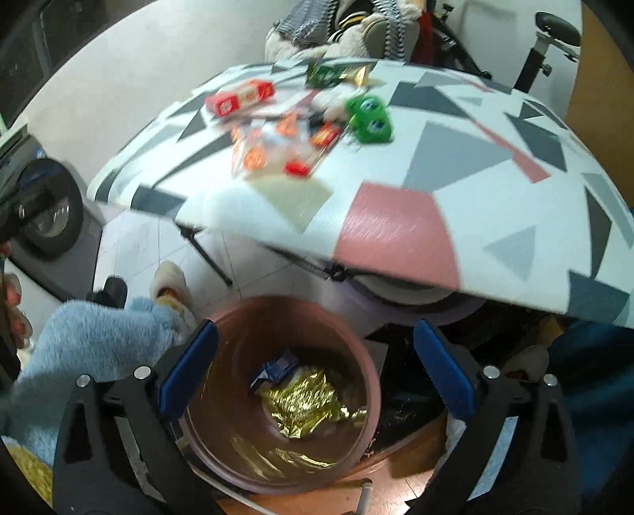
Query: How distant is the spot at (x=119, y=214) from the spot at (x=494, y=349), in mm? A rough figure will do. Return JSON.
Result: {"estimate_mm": 1858}
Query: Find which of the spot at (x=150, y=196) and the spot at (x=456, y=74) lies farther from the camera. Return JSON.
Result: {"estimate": "spot at (x=456, y=74)"}
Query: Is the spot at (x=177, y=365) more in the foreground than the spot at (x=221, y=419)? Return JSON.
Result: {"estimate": true}
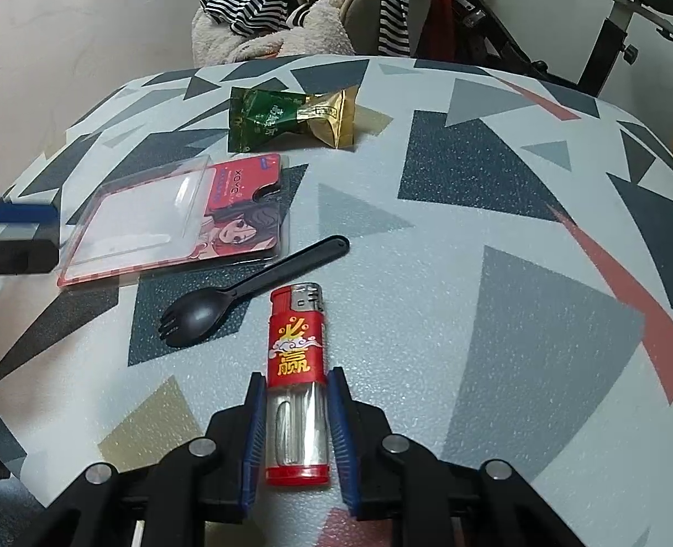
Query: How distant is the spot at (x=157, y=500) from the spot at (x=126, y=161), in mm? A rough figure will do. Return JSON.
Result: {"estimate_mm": 330}
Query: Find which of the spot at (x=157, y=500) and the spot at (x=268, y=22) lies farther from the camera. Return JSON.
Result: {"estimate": "spot at (x=268, y=22)"}
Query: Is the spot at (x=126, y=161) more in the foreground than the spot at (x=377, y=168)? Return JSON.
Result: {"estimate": false}
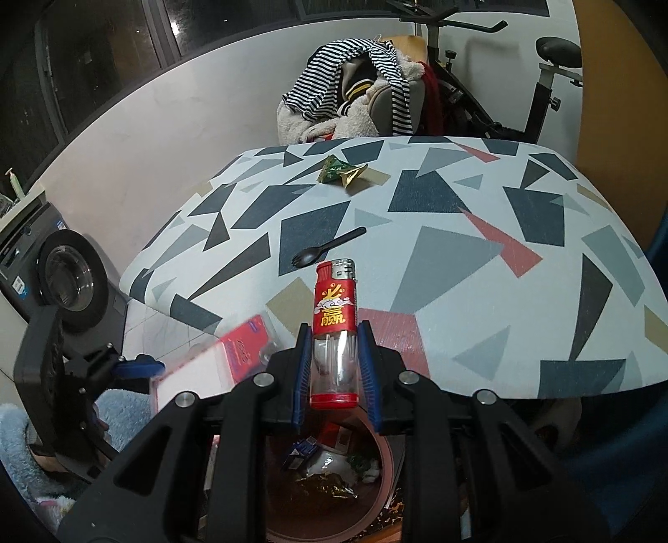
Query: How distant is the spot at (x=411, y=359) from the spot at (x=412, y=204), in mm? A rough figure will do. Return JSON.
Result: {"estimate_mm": 233}
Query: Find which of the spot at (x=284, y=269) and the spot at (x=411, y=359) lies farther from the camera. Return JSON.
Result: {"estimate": "spot at (x=284, y=269)"}
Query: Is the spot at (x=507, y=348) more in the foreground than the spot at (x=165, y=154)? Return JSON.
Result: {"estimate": true}
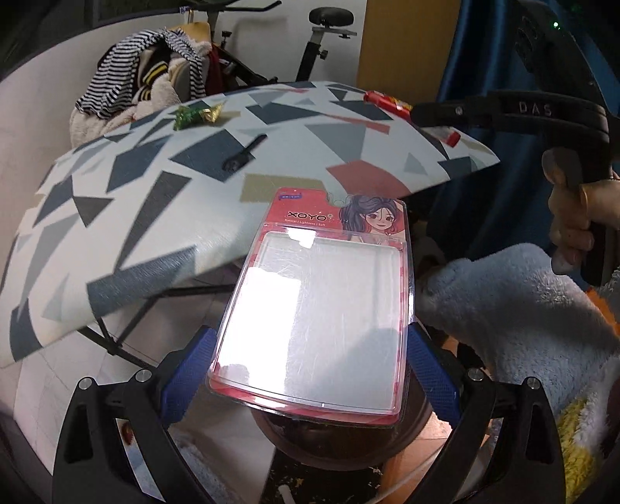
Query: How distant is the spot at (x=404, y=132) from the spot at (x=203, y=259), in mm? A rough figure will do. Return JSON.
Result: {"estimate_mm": 390}
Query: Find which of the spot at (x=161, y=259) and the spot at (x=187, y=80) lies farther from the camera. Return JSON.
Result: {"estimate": "spot at (x=187, y=80)"}
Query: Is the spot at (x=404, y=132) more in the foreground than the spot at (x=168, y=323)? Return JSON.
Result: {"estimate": true}
